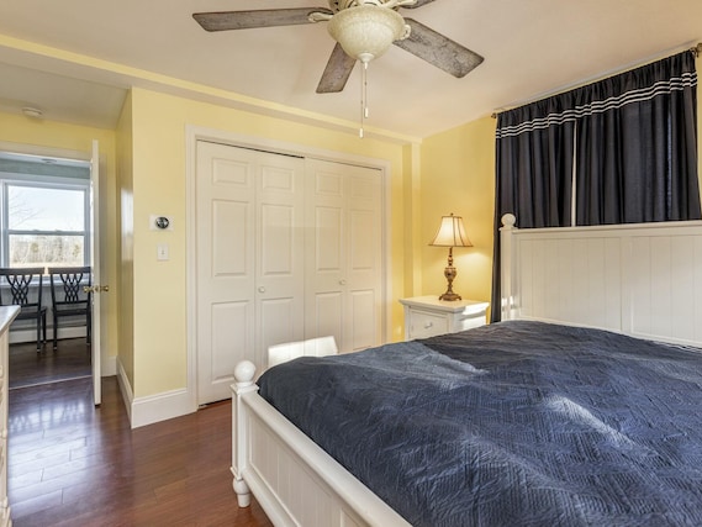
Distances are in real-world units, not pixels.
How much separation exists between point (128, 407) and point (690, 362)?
3209 millimetres

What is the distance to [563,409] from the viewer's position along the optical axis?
1.04 m

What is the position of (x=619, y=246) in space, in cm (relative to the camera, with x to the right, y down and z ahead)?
(156, -10, 221)

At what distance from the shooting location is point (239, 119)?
2.92 metres

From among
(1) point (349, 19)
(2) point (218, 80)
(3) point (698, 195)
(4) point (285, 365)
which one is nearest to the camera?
(1) point (349, 19)

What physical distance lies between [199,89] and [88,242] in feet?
12.9

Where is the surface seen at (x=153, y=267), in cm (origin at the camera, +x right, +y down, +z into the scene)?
(-133, 2, 258)

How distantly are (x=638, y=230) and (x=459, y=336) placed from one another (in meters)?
1.19

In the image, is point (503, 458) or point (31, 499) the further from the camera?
point (31, 499)

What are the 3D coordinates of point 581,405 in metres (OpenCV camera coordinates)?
(0.67, 0.41, 1.11)

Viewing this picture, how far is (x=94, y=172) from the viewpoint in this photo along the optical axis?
9.11 ft

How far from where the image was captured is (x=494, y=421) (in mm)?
1000

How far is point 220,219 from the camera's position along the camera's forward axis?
2870 millimetres

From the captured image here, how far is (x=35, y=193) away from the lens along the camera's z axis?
16.9 ft

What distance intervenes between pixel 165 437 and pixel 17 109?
2778 mm

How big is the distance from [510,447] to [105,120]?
12.4ft

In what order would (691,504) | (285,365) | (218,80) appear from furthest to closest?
(218,80) → (285,365) → (691,504)

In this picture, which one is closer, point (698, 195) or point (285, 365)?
point (285, 365)

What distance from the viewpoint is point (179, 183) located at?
2.68 metres

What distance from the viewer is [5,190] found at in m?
4.94

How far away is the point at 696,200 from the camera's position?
2019 mm

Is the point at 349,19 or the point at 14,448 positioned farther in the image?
the point at 14,448

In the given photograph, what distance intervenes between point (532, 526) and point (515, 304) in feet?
7.40
